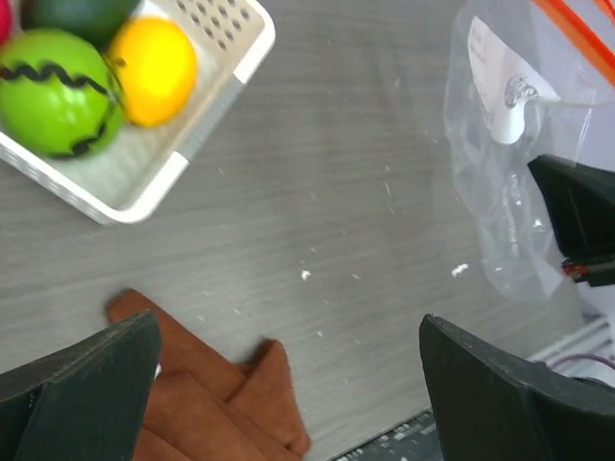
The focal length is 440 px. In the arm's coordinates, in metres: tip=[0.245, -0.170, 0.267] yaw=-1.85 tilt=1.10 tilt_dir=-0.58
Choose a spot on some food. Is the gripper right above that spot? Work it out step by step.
Food: pixel (152, 55)
Going straight down, the gripper lands at: (138, 325)
Gap right in the image ≈ -0.016 m, ignoring height (the point only appears right of the landing spot because of the viewpoint)
Gap up in the image ≈ 0.197 m
Image right, in the arm's axes = (cos(yaw), sin(yaw)) = (cos(-1.85), sin(-1.85)) = (-0.276, -0.961)
Image up, in the arm's axes = (-sin(yaw), cos(yaw)) = (0.961, -0.276)
Move = gap right * image right + gap up * image up = -0.016 * (-0.276, -0.961) + 0.197 * (0.961, -0.276) = (0.194, -0.039) m
Target = tip + move = (0.245, -0.170) + (0.194, -0.039) = (0.439, -0.209) m
Length of the move = sqrt(0.194^2 + (-0.039)^2) = 0.198 m
Lined up (within 0.02 m)? 0.198 >= 0.02, so no
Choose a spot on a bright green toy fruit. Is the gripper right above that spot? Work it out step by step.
Bright green toy fruit: pixel (55, 88)
Going straight down, the gripper lands at: (138, 325)
Gap right in the image ≈ -0.076 m
Gap up in the image ≈ 0.141 m
Image right, in the arm's axes = (cos(yaw), sin(yaw)) = (cos(-1.85), sin(-1.85)) = (-0.276, -0.961)
Image up, in the arm's axes = (-sin(yaw), cos(yaw)) = (0.961, -0.276)
Move = gap right * image right + gap up * image up = -0.076 * (-0.276, -0.961) + 0.141 * (0.961, -0.276) = (0.156, 0.034) m
Target = tip + move = (0.245, -0.170) + (0.156, 0.034) = (0.401, -0.136) m
Length of the move = sqrt(0.156^2 + 0.034^2) = 0.160 m
Lined up (within 0.02 m)? 0.160 >= 0.02, so no
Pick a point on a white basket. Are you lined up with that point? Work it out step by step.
White basket: pixel (117, 185)
Going straight down, the gripper lands at: (138, 325)
Gap right in the image ≈ -0.025 m
Gap up in the image ≈ 0.115 m
Image right, in the arm's axes = (cos(yaw), sin(yaw)) = (cos(-1.85), sin(-1.85)) = (-0.276, -0.961)
Image up, in the arm's axes = (-sin(yaw), cos(yaw)) = (0.961, -0.276)
Move = gap right * image right + gap up * image up = -0.025 * (-0.276, -0.961) + 0.115 * (0.961, -0.276) = (0.117, -0.008) m
Target = tip + move = (0.245, -0.170) + (0.117, -0.008) = (0.362, -0.178) m
Length of the move = sqrt(0.117^2 + (-0.008)^2) = 0.117 m
Lined up (within 0.02 m)? 0.117 >= 0.02, so no
